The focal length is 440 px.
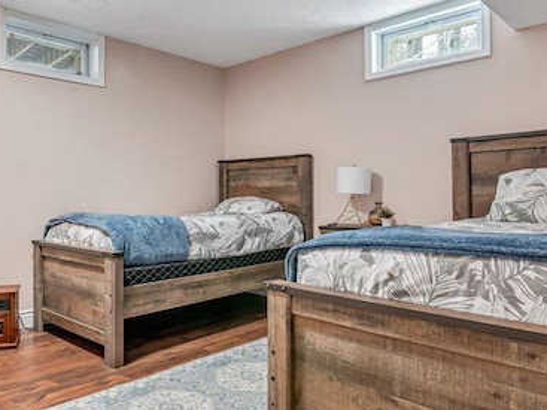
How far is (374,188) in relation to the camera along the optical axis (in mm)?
3983

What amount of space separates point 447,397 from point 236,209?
307 cm

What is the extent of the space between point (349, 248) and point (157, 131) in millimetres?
3129

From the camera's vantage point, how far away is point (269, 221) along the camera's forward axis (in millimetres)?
3919

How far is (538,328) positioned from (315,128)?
3252mm

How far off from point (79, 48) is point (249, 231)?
2255mm

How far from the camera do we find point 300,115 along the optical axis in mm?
4442

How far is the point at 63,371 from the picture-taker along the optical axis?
246cm

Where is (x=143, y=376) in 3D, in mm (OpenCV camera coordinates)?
(-744, 972, 2458)

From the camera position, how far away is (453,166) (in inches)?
139

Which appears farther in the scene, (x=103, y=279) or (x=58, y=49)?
(x=58, y=49)

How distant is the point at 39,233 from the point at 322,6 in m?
2.87

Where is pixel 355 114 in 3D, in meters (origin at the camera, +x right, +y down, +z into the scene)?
(0.69, -0.81, 4.08)

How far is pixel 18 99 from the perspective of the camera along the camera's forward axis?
10.5ft

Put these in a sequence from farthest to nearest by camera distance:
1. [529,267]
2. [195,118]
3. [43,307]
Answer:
1. [195,118]
2. [43,307]
3. [529,267]

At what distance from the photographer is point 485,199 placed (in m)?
3.42

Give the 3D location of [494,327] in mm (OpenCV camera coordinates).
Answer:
(564, 319, 1304)

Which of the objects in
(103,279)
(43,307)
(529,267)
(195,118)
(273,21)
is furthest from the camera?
(195,118)

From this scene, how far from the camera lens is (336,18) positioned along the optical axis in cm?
375

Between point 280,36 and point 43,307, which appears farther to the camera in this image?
point 280,36

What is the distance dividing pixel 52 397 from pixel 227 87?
3812 mm

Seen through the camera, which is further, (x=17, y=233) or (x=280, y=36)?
(x=280, y=36)

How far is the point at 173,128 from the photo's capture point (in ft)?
14.7
